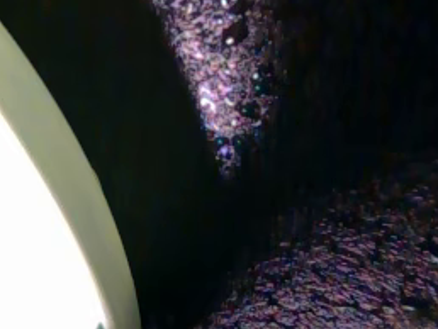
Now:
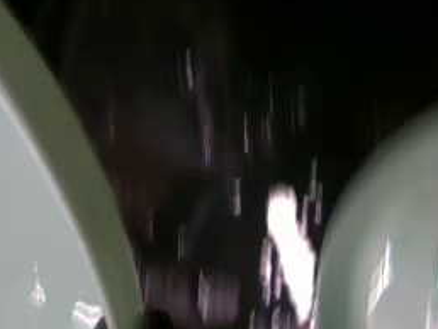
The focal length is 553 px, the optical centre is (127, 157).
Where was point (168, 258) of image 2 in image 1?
out of view
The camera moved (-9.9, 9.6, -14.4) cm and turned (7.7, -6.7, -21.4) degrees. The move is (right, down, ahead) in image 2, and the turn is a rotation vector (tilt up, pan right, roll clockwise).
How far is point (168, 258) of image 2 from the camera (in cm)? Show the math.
In image 1: out of view, so can't triangulate
Depth ≈ 32.3 cm
